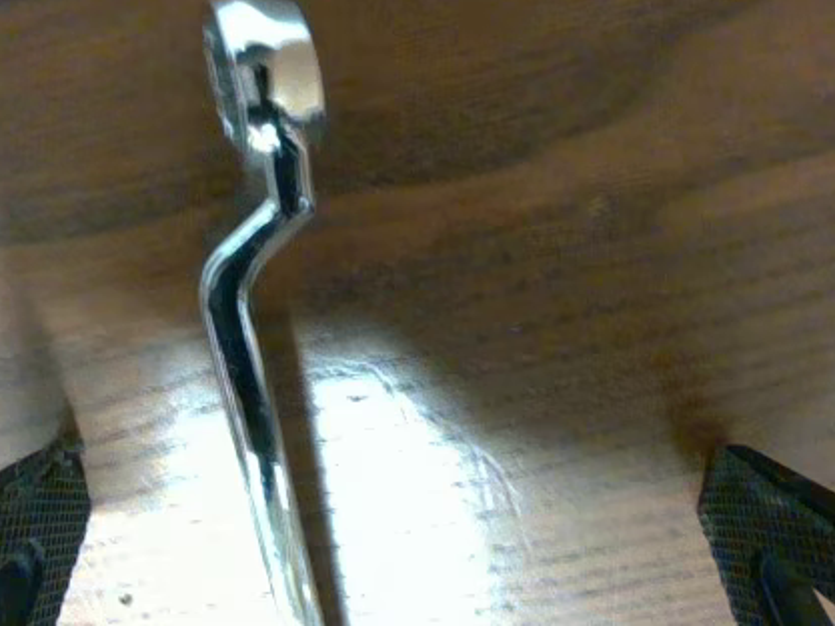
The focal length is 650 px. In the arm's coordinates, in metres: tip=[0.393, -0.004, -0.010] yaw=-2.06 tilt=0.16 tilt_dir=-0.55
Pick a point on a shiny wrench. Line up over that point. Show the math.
Shiny wrench: pixel (229, 287)
Going straight down, the gripper lands at: (387, 493)
Error right in the image ≈ -0.022 m
Error up in the image ≈ 0.033 m
Image right, in the arm's axes = (cos(yaw), sin(yaw)) = (cos(-2.06), sin(-2.06)) = (-0.470, -0.883)
Image up, in the arm's axes = (-sin(yaw), cos(yaw)) = (0.883, -0.470)
Move = error right * image right + error up * image up = -0.022 * (-0.470, -0.883) + 0.033 * (0.883, -0.470) = (0.039, 0.004) m
New position = tip + move = (0.393, -0.004) + (0.039, 0.004) = (0.432, 0.000) m
Length of the move = sqrt(0.039^2 + 0.004^2) = 0.039 m
Already lined up (within 0.02 m)? 0.039 >= 0.02, so no
